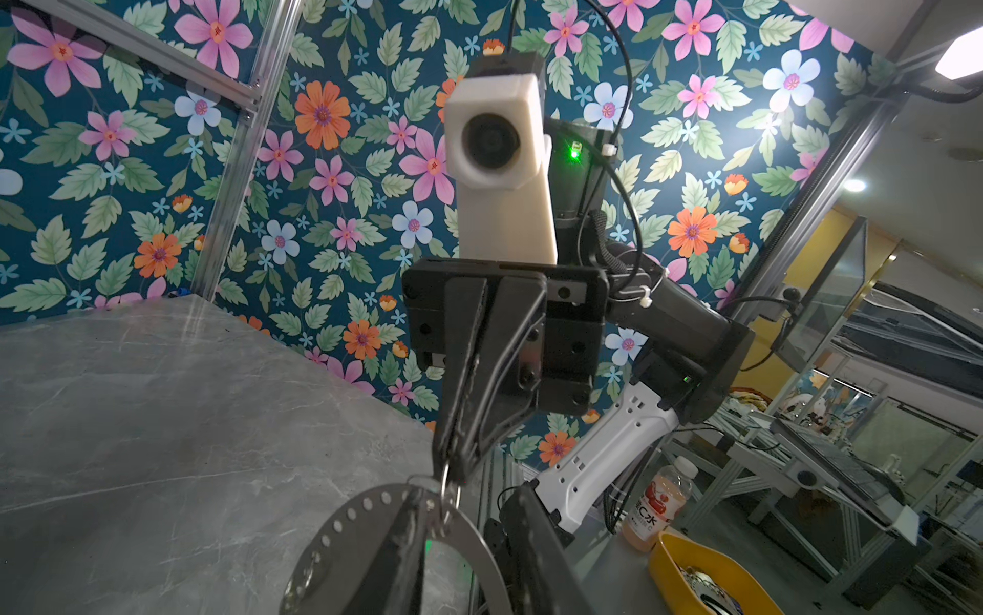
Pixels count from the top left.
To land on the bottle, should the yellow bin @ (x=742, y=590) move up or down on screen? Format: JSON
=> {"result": "up"}
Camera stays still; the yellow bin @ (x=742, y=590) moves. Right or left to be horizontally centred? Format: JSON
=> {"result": "left"}
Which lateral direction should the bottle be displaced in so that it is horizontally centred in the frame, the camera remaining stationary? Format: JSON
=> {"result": "left"}
